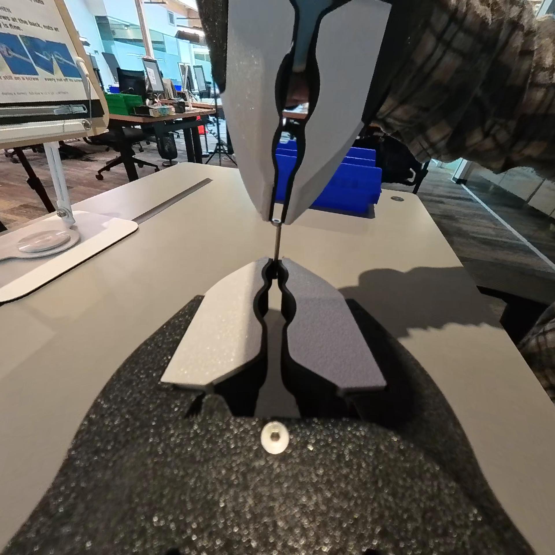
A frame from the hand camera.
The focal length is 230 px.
Need the farther of the surface at (x=120, y=208) and the surface at (x=126, y=99) from the camera. The surface at (x=126, y=99), it's more distant.
How far off is the surface at (x=463, y=369) from whoever took this picture (centimeters)? 24.0 cm from the camera.
Tell me the distance from the viewpoint to the surface at (x=183, y=154). Answer in centimeters. Estimated at 388.6 cm.
Which of the surface at (x=31, y=158) or the surface at (x=245, y=18) is the shorter distance from the camera? The surface at (x=245, y=18).
